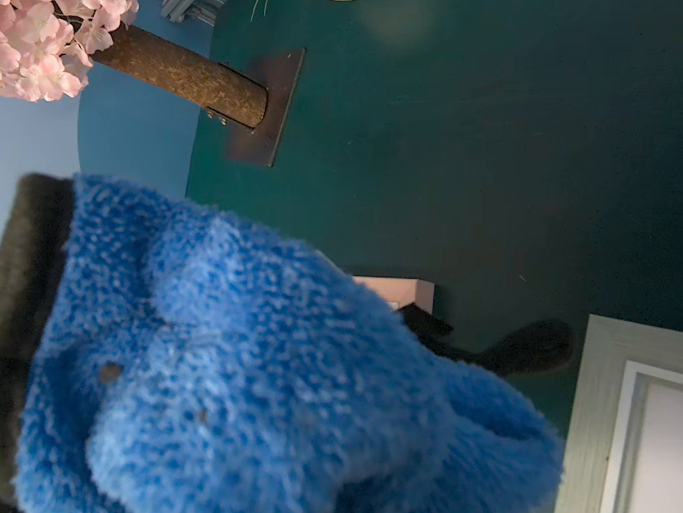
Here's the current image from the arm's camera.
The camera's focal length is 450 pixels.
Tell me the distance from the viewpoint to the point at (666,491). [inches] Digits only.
10.2
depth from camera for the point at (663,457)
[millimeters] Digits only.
262
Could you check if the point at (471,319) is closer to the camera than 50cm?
Yes
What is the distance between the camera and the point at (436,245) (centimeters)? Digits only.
37.7
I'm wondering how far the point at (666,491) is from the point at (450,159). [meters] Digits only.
0.225
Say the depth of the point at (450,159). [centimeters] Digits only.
38.5
